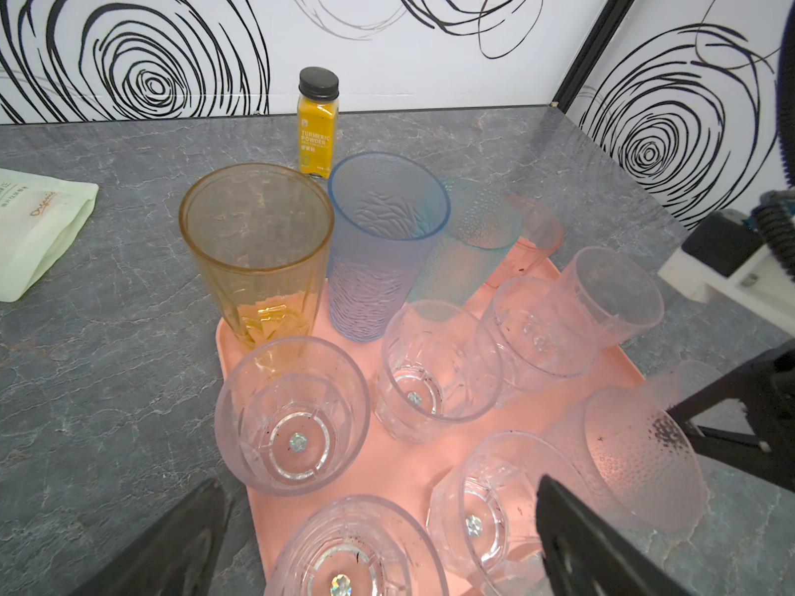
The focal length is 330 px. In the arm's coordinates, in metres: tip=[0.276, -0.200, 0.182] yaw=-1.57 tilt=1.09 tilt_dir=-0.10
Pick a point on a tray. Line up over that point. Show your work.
Tray: pixel (396, 470)
Spot straight below the gripper: (330, 533)
Gap right in the image ≈ 0.048 m
Gap up in the image ≈ 0.038 m
Image right, in the arm's axes = (cos(yaw), sin(yaw)) = (cos(-1.57), sin(-1.57)) = (0.001, -1.000)
Image up, in the arm's axes = (-sin(yaw), cos(yaw)) = (1.000, 0.001)
Move = gap right × image right + gap up × image up = 0.048 × (0.001, -1.000) + 0.038 × (1.000, 0.001) = (0.038, -0.048) m
Goal = tip + move = (0.276, -0.200) + (0.038, -0.048) = (0.314, -0.248) m
Length of the move = √(0.038² + (-0.048)²) = 0.061 m
Already lined up (within 0.02 m)? 0.061 ≥ 0.02, so no
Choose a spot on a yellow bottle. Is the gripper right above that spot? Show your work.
Yellow bottle: pixel (316, 79)
Spot straight below the gripper: (330, 533)
Gap right in the image ≈ -0.052 m
Gap up in the image ≈ 0.373 m
Image right, in the arm's axes = (cos(yaw), sin(yaw)) = (cos(-1.57), sin(-1.57)) = (0.001, -1.000)
Image up, in the arm's axes = (-sin(yaw), cos(yaw)) = (1.000, 0.001)
Move = gap right × image right + gap up × image up = -0.052 × (0.001, -1.000) + 0.373 × (1.000, 0.001) = (0.373, 0.052) m
Goal = tip + move = (0.276, -0.200) + (0.373, 0.052) = (0.649, -0.148) m
Length of the move = √(0.373² + 0.052²) = 0.377 m
Lined up (within 0.02 m)? 0.377 ≥ 0.02, so no
